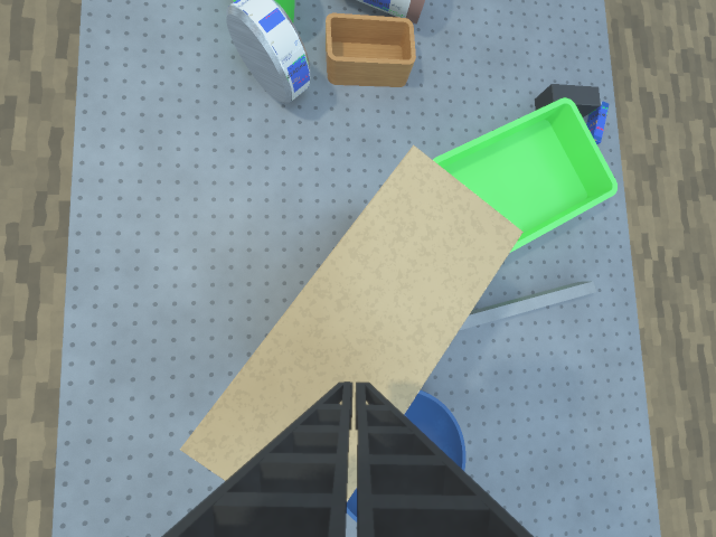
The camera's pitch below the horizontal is 82 deg.
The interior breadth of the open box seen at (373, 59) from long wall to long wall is 0.045m.
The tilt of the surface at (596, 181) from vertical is 0 deg.
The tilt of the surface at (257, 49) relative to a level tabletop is 89 deg.
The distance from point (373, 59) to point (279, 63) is 0.108m.
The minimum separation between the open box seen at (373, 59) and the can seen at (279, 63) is 0.031m.
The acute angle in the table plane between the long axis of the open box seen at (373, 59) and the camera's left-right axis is 3 deg.
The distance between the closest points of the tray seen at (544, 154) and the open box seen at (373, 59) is 0.106m.
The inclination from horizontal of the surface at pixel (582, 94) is 0 deg.
